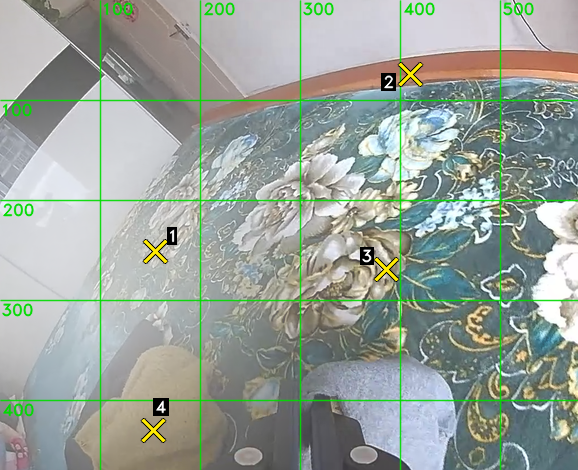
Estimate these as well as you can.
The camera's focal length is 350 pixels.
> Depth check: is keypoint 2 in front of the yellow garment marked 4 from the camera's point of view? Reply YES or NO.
NO
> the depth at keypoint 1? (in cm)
95.3
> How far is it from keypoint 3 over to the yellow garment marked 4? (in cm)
37.0
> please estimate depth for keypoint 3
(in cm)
44.3
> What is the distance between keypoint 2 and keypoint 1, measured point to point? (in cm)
82.6
